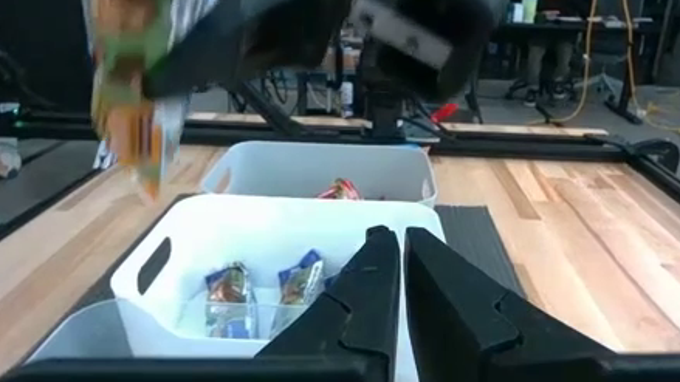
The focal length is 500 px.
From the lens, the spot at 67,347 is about 29 cm away.
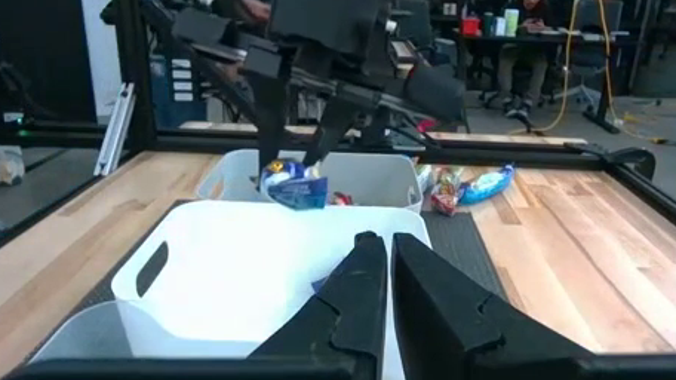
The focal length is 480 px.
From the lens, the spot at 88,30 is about 311 cm away.
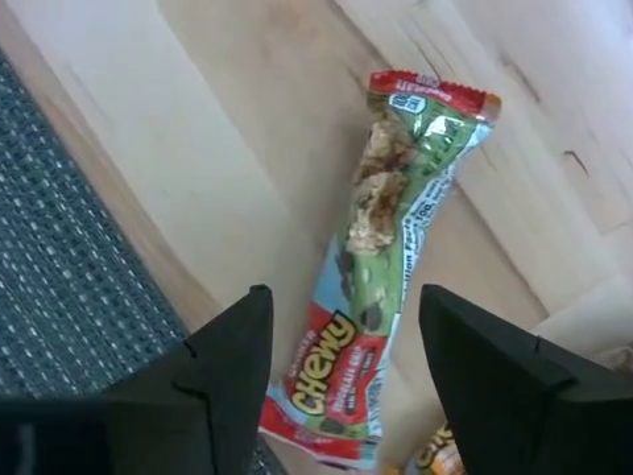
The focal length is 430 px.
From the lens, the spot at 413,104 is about 13 cm away.
